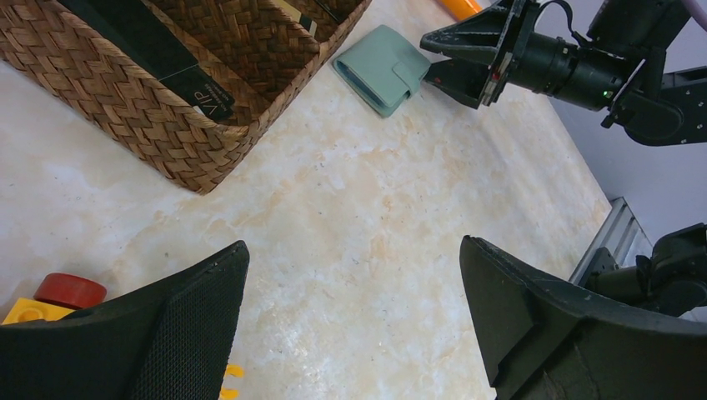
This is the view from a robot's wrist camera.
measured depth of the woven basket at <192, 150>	203 mm
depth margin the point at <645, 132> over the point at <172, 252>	127 mm
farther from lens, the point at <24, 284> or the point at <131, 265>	the point at <131, 265>
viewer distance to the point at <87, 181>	210 mm
